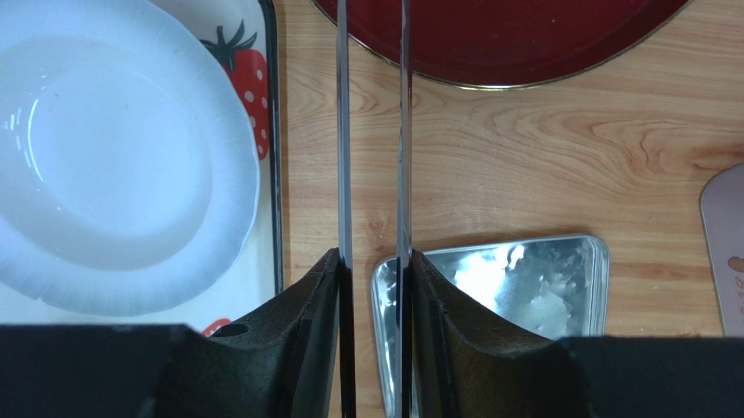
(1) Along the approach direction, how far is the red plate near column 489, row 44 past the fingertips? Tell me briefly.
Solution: 0.162 metres in the pointing direction.
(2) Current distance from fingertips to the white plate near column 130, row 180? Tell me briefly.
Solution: About 0.208 metres straight-line.
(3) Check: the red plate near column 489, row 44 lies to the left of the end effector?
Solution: nope
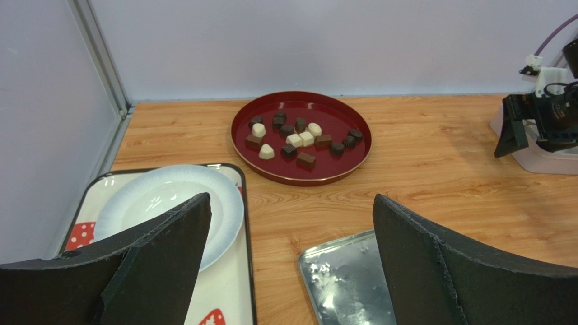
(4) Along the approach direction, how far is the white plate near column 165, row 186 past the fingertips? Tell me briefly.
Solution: 0.202 metres in the pointing direction.
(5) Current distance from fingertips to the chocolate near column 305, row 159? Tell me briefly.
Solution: About 0.425 metres straight-line.
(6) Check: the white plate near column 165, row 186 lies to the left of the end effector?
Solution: yep
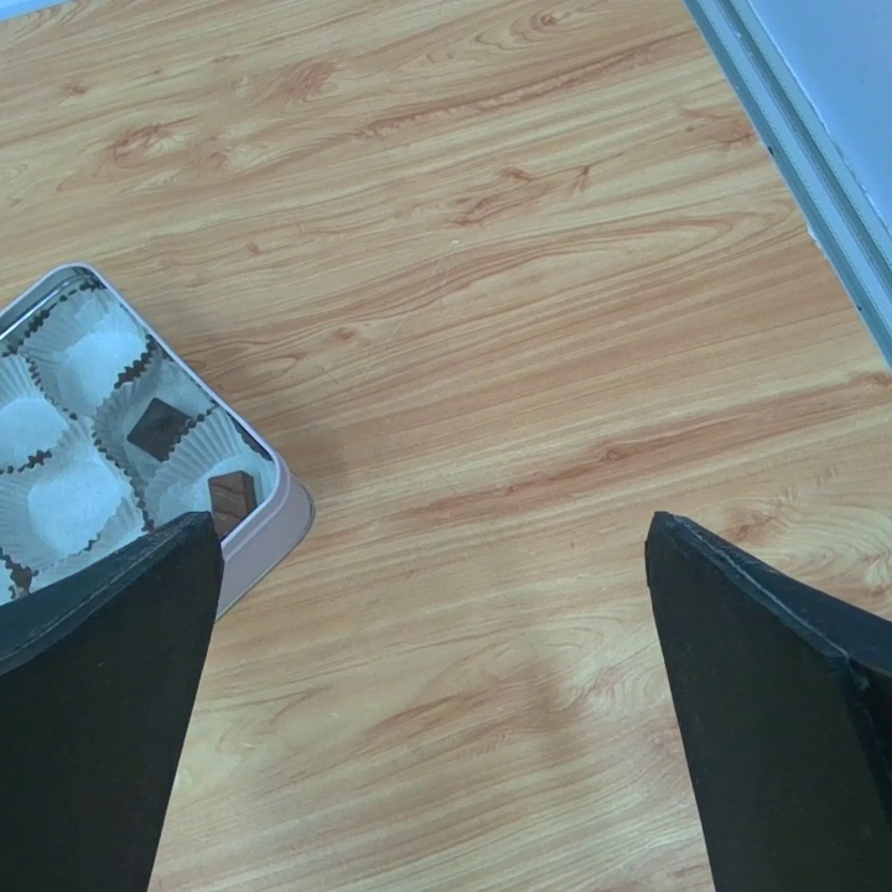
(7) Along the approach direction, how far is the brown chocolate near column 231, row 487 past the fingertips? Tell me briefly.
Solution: 0.156 metres in the pointing direction.
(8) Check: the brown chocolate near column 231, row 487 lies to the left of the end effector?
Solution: yep
